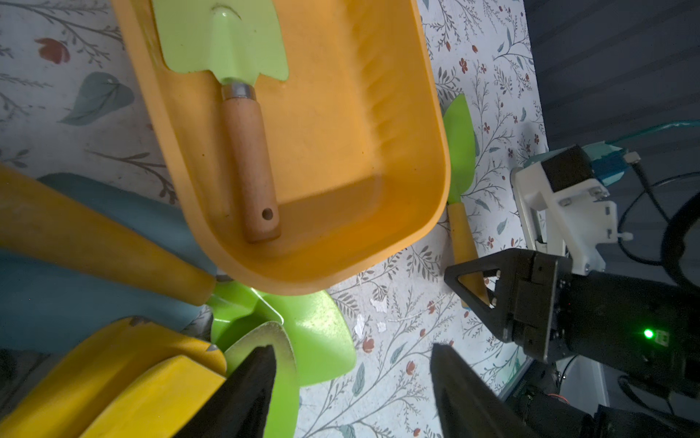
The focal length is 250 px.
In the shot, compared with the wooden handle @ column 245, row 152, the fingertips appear lower.
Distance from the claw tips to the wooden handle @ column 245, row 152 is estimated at 11.6 centimetres.
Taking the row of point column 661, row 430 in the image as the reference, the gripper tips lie above it.
